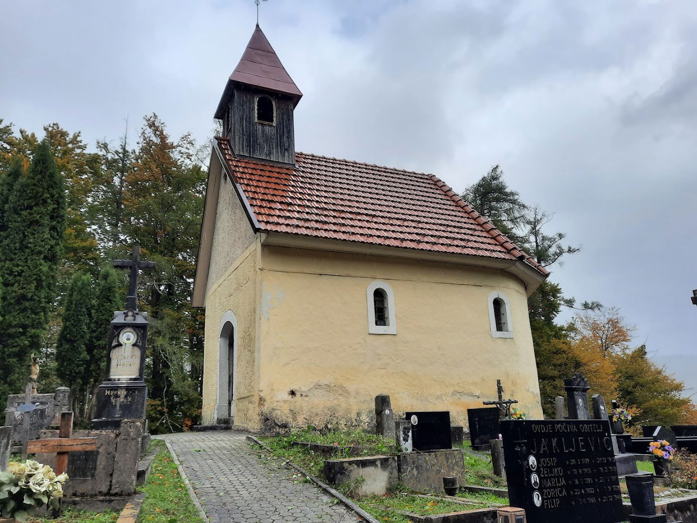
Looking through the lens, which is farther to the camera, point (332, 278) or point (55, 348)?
point (55, 348)

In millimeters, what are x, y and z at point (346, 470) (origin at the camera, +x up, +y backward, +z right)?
(-2837, -6894, -18)

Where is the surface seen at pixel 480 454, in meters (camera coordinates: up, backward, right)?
(-4.02, -10.57, 2.75)

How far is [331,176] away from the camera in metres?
15.5

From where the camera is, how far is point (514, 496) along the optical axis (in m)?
4.99

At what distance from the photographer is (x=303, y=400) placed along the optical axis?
11334 millimetres

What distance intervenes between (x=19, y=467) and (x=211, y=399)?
11.5m

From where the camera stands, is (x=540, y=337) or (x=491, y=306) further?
(x=540, y=337)

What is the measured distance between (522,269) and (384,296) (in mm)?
4527

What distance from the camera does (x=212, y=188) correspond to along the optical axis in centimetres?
1631

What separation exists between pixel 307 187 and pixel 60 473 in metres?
9.80

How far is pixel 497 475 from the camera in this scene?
27.8 ft

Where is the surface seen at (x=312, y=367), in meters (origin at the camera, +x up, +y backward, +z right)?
(-2.42, -11.61, -0.83)

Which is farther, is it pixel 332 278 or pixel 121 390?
pixel 332 278

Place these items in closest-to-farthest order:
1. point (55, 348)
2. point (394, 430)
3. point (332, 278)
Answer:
point (394, 430) → point (332, 278) → point (55, 348)

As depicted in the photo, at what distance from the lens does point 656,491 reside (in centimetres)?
777

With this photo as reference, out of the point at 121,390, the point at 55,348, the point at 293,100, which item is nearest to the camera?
the point at 121,390

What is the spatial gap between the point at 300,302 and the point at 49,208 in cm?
1072

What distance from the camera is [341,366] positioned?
11934 millimetres

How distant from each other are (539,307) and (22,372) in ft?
78.0

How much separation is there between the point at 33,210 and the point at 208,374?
8061mm

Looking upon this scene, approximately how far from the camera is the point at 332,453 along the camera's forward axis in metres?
7.81

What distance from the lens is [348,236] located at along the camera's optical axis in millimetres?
12312
